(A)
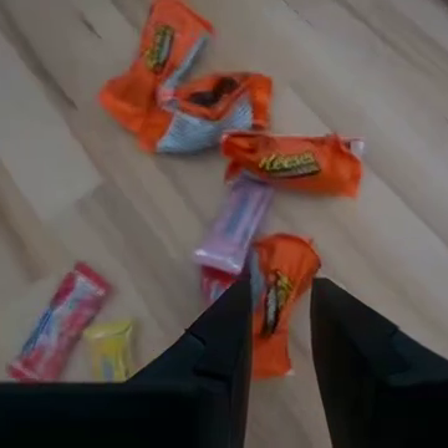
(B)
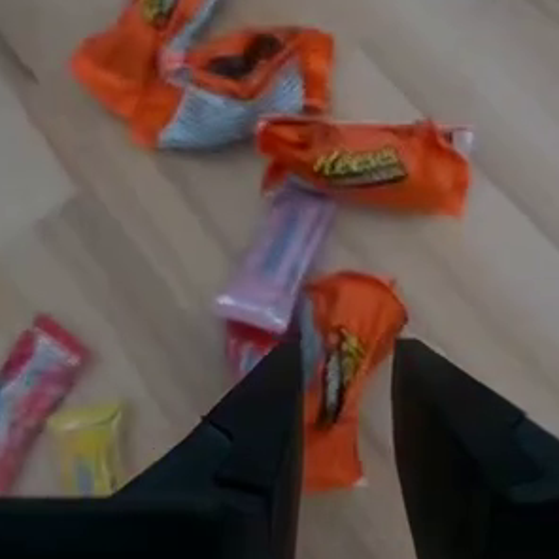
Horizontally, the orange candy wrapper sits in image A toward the right.
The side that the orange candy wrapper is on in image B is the right.
